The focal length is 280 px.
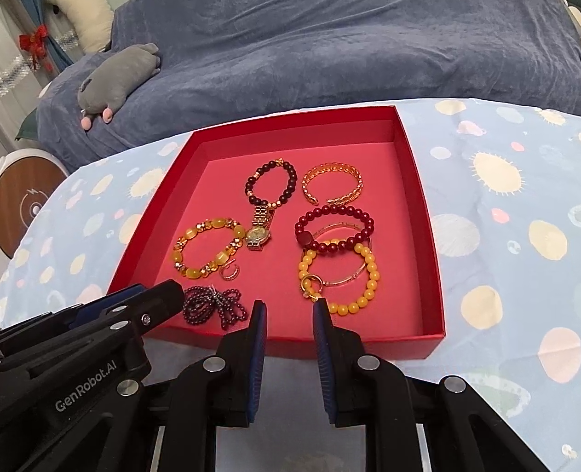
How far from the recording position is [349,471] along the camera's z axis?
126 mm

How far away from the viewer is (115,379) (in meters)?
0.070

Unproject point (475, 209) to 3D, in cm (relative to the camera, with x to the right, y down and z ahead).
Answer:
(16.8, -2.5, 21.9)

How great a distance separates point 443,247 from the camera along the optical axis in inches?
8.12

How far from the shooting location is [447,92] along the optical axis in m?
0.649

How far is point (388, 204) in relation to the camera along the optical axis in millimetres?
247

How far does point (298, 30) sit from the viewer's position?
0.857m

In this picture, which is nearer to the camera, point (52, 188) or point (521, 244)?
point (521, 244)

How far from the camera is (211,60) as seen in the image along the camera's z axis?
0.924 meters

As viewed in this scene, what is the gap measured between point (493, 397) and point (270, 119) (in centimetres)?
33.0

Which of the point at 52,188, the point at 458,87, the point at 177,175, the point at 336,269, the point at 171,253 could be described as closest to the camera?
the point at 336,269

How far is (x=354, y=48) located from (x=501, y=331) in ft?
2.612

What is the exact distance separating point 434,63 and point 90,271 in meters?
0.902

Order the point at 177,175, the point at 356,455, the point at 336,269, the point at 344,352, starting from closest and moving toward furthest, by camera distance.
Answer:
the point at 344,352
the point at 356,455
the point at 336,269
the point at 177,175

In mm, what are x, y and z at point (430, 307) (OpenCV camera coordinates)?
(84, 43, 153)

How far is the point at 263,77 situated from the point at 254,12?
474mm

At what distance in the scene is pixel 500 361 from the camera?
140mm

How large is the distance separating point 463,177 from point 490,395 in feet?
0.671

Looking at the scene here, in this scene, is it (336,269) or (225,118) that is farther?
(225,118)

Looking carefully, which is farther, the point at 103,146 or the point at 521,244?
the point at 103,146

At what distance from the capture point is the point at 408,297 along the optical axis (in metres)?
0.188

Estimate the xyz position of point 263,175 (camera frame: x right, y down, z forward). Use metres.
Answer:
(-0.030, -0.068, 0.312)

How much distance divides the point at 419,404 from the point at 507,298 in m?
0.162
